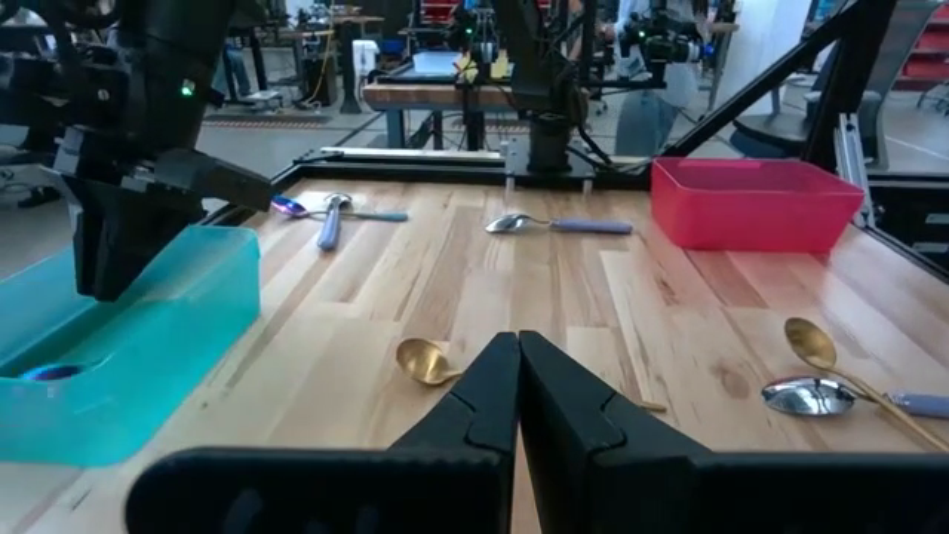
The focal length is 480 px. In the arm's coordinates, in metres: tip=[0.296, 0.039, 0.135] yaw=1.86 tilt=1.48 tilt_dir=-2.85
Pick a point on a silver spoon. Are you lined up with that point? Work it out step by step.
Silver spoon: at (509, 223)
Where the gripper would land if it went straight down: below the image
Error right in the image ≈ 0.024 m
Error up in the image ≈ 0.432 m
Image right, in the arm's axes = (cos(yaw), sin(yaw)) = (cos(1.86), sin(1.86)) = (-0.285, 0.958)
Image up, in the arm's axes = (-sin(yaw), cos(yaw)) = (-0.958, -0.285)
Move = error right × image right + error up × image up = 0.024 × (-0.285, 0.958) + 0.432 × (-0.958, -0.285) = (-0.421, -0.100) m
Target = tip + move = (0.296, 0.039) + (-0.421, -0.100) = (-0.125, -0.061) m
Distance to move = √((-0.421)² + (-0.100)²) = 0.433 m
Lined up (within 0.02 m)? 0.433 ≥ 0.02, so no
